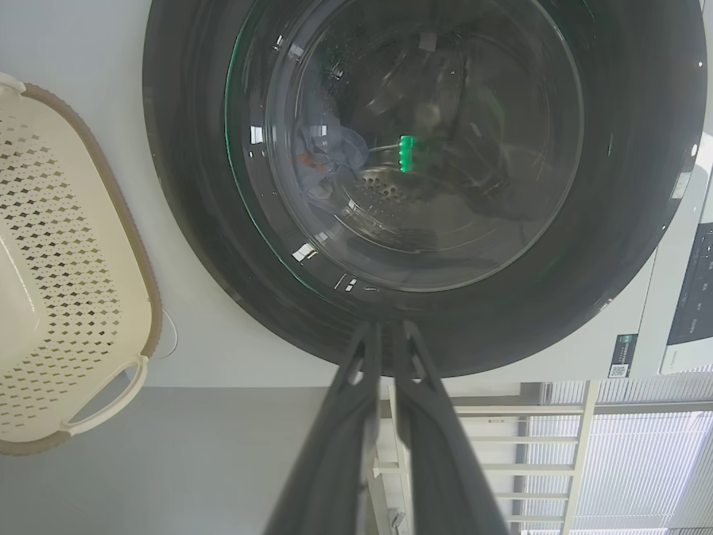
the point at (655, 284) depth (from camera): 392 millimeters
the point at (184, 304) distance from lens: 510 millimeters
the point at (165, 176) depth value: 411 millimeters
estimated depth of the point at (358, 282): 452 millimeters
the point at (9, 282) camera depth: 473 millimeters
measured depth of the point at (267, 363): 517 millimeters
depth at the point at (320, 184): 454 millimeters
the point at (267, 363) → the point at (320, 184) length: 241 millimeters
